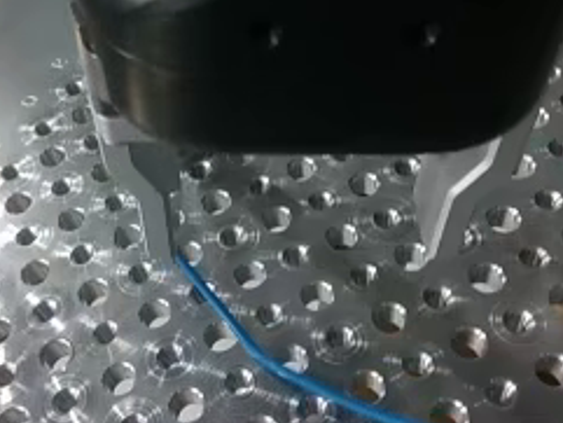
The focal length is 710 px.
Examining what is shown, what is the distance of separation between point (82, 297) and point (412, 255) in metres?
0.09

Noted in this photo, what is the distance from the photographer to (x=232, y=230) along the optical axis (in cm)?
20.9

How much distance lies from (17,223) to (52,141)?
0.03 metres

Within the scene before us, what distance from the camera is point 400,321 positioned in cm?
18.9

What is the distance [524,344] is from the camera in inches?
7.10

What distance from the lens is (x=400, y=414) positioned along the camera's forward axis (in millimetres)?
173

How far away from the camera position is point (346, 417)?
6.83 inches

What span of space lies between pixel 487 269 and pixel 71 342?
11.4 centimetres

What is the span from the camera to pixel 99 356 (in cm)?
18.9

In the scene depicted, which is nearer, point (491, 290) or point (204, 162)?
point (491, 290)

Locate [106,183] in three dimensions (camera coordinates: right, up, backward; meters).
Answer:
(-0.056, 0.009, -0.224)

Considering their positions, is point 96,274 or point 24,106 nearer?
point 96,274

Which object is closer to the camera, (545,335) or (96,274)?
(545,335)

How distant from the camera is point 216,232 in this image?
0.21m

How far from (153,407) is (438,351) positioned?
0.241ft

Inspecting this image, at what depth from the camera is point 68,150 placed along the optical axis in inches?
9.19

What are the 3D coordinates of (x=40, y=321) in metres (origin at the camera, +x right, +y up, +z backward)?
(-0.067, -0.031, -0.196)

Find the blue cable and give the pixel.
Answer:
(260,361)
